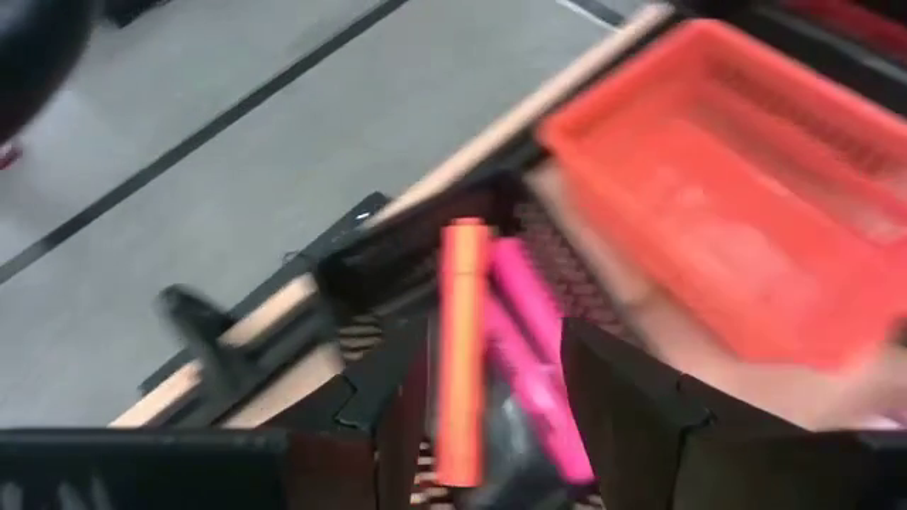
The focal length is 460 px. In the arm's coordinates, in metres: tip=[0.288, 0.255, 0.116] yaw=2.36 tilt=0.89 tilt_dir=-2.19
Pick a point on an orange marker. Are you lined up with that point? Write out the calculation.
Orange marker: at (468, 234)
Where the gripper would land if lowered straight down: (531, 423)
Offset right in the image ≈ -0.020 m
Offset up in the image ≈ 0.081 m
Image right, in the arm's axes = (cos(yaw), sin(yaw)) = (cos(2.36), sin(2.36)) = (-0.710, 0.704)
Image up, in the arm's axes = (-sin(yaw), cos(yaw)) = (-0.704, -0.710)
Move = offset right × image right + offset up × image up = -0.020 × (-0.710, 0.704) + 0.081 × (-0.704, -0.710) = (-0.043, -0.072) m
Target = tip + move = (0.288, 0.255) + (-0.043, -0.072) = (0.245, 0.183) m
Length of the move = √((-0.043)² + (-0.072)²) = 0.084 m
Lined up (within 0.02 m)? 0.084 ≥ 0.02, so no
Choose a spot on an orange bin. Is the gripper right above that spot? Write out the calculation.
Orange bin: at (731, 160)
Where the gripper would land if lowered straight down: (531, 423)
Offset right in the image ≈ 0.123 m
Offset up in the image ≈ 0.136 m
Image right, in the arm's axes = (cos(yaw), sin(yaw)) = (cos(2.36), sin(2.36)) = (-0.710, 0.704)
Image up, in the arm's axes = (-sin(yaw), cos(yaw)) = (-0.704, -0.710)
Move = offset right × image right + offset up × image up = 0.123 × (-0.710, 0.704) + 0.136 × (-0.704, -0.710) = (-0.183, -0.010) m
Target = tip + move = (0.288, 0.255) + (-0.183, -0.010) = (0.105, 0.245) m
Length of the move = √((-0.183)² + (-0.010)²) = 0.183 m
Lined up (within 0.02 m)? 0.183 ≥ 0.02, so no
